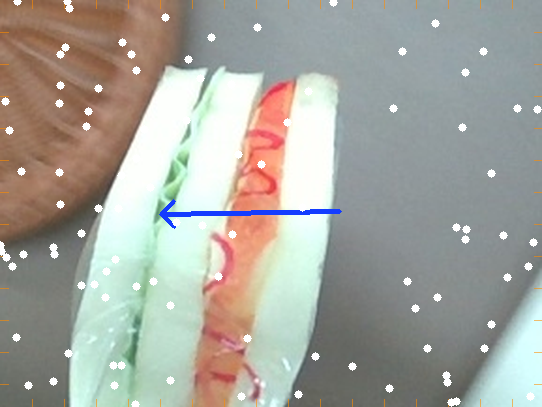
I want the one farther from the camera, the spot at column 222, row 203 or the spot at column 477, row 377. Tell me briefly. The spot at column 477, row 377.
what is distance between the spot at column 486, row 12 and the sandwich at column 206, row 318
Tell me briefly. They're about 37.1 cm apart.
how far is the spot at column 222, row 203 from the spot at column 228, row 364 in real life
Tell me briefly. About 3.6 cm, straight-line.
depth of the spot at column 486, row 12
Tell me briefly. About 45.3 cm from the camera.
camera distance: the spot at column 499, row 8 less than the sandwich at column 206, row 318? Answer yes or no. No
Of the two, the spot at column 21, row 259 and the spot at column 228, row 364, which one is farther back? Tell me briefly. The more distant is the spot at column 21, row 259.
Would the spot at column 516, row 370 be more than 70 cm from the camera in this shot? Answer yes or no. No
